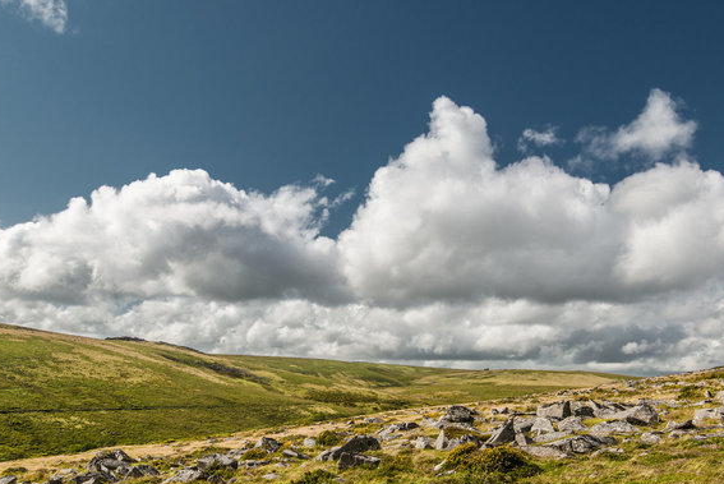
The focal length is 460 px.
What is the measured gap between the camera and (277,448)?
45.2 m

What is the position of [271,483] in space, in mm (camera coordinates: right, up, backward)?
(-5731, -15959, -27829)

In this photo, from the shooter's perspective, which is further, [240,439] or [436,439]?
[240,439]

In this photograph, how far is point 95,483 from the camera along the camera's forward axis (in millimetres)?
37035

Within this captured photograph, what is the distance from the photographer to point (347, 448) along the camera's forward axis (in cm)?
3266

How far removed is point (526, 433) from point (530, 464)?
12.0 m

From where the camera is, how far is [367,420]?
235 ft

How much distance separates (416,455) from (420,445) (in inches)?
195

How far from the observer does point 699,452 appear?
69.6 ft

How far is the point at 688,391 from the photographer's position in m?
52.0

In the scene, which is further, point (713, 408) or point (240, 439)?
point (240, 439)

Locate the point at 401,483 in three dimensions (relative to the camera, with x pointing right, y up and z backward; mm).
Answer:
(2140, -12961, -22229)

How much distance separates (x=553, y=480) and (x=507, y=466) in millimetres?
3195

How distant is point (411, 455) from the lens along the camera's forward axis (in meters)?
31.6

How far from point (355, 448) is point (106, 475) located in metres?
24.5

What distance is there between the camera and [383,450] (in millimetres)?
35587

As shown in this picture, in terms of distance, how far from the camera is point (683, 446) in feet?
76.9

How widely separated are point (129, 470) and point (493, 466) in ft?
124

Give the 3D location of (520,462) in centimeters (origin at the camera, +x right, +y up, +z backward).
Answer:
(835, -1187, -2201)

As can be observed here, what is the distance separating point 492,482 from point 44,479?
4579cm
